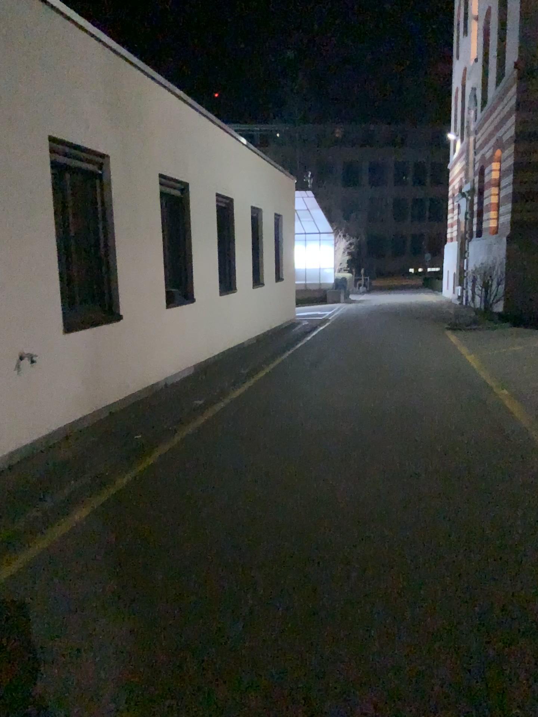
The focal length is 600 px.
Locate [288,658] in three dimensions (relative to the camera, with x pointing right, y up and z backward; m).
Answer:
(0.08, -1.24, -2.39)

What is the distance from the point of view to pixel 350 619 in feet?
8.71

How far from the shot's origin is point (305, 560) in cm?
322

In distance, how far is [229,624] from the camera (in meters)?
2.65

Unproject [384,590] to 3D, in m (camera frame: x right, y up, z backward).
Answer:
(0.56, -1.16, -2.88)

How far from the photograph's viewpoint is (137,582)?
10.0 ft

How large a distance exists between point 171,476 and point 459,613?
2597 millimetres

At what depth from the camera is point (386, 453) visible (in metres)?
4.99

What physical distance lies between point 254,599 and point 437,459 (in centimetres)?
242

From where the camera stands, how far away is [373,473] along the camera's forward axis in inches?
179

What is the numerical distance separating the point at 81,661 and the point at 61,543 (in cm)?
122

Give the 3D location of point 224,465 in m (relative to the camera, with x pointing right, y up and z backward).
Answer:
(-0.36, -0.94, -4.89)

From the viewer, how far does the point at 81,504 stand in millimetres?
4160

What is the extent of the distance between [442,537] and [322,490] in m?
1.04

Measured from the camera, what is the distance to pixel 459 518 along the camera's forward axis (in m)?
3.70

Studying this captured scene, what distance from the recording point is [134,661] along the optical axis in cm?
242
